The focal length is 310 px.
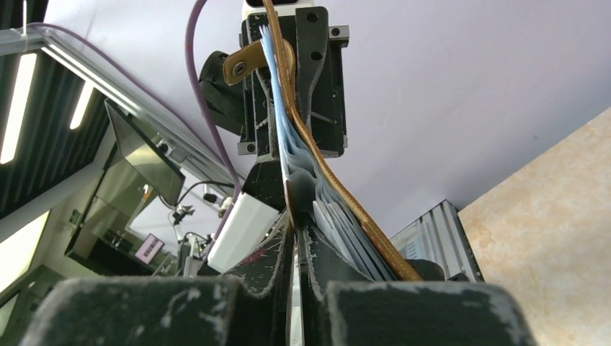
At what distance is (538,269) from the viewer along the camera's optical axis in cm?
44.0

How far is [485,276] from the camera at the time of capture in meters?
0.504

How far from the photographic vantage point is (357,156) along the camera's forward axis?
27.47 inches

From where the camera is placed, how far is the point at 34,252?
4338 mm

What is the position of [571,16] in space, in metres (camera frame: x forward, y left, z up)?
(0.499, -0.430, 0.257)

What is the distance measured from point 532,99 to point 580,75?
0.075 meters

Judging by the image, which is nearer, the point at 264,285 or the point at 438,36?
the point at 264,285

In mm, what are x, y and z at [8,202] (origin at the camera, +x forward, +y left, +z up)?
(3368, 3251, -296)

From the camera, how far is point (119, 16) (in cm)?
62.8

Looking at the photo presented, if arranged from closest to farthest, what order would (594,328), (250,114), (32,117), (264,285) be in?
(264,285)
(250,114)
(594,328)
(32,117)

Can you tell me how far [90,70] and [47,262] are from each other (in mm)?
5507

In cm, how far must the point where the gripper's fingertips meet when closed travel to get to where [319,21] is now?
13.1

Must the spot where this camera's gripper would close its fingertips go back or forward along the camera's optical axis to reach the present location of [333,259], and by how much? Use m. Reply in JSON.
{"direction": "back", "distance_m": 0.060}

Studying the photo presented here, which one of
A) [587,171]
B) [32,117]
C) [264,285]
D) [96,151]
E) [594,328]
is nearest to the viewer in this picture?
[264,285]

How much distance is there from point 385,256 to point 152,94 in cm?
74.8

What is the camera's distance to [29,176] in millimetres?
3386

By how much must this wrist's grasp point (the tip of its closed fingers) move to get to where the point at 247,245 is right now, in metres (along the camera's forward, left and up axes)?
(0.269, 0.074, -0.074)

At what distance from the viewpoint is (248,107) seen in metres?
0.225

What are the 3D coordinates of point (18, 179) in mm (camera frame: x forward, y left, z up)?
(3229, 3013, -42)

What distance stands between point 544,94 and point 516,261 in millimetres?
313

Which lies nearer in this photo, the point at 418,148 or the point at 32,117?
the point at 418,148

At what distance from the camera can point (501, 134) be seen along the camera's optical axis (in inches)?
24.15

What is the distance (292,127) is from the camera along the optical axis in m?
0.107

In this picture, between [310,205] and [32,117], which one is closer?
[310,205]

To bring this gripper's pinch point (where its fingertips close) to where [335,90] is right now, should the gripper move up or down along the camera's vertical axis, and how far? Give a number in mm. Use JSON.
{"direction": "up", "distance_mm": 78}

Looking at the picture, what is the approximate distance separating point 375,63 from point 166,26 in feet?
1.380

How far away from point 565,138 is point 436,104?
0.737 feet
